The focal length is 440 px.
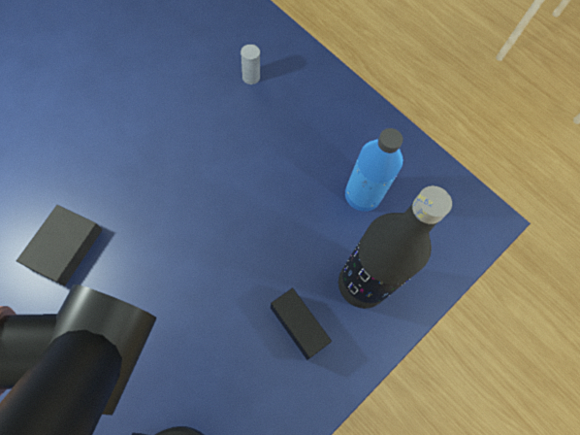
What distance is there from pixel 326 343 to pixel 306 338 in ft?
0.093

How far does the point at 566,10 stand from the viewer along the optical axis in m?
1.923

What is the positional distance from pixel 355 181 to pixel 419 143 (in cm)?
18.8

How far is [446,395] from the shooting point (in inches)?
50.93

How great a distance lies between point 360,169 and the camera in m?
0.630

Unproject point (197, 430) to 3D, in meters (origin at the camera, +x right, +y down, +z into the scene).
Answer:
(-0.121, 0.279, 0.575)

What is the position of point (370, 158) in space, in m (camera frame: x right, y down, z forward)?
(0.110, -0.080, 0.605)

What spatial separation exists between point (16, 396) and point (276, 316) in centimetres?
40.6

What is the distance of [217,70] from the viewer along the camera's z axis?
0.812 meters

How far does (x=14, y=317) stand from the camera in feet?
1.178

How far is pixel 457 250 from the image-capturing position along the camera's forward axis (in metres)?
0.705

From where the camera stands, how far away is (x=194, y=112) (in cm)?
77.5

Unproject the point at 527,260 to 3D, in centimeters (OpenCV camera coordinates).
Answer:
(78.1, 14.2, 147.1)

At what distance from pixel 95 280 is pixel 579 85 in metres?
1.911

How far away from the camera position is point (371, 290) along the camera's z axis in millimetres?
564

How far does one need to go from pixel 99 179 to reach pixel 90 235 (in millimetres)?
108

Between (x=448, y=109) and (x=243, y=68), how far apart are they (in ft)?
3.763

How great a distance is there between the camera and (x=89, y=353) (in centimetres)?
31.7
